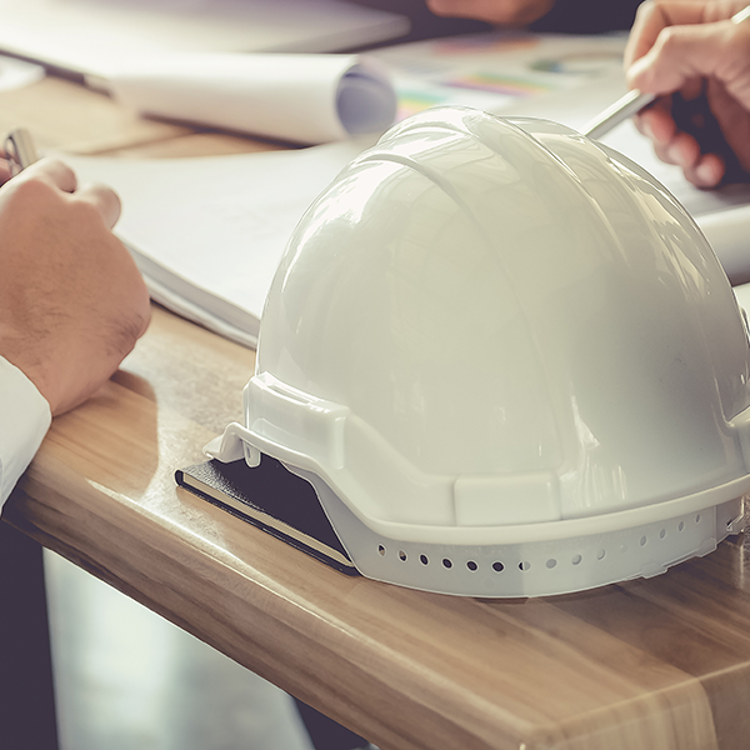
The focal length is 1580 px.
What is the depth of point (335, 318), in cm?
68.8
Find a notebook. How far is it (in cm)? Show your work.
Position in the image: (271, 504)
Edge pixels: (195, 464), (358, 571)
Apparent size = sqrt((358 - 195)^2 + (571 - 464)^2) = 195 px
Physical size ≈ 9.3 cm
Depth = focal length * physical size / apparent size = 1580 * 9.3 / 195 = 75.4 cm
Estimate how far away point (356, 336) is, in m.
0.68
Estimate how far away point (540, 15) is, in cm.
172.3
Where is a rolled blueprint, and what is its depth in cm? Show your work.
Position in the image: (260, 93)
Edge pixels: (90, 81), (395, 103)
Apparent size = sqrt((395 - 90)^2 + (103 - 81)^2) = 306 px
Physical size ≈ 26.0 cm
Depth = focal length * physical size / apparent size = 1580 * 26.0 / 306 = 134.2 cm
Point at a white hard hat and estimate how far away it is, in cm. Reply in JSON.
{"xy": [513, 363], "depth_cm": 65.2}
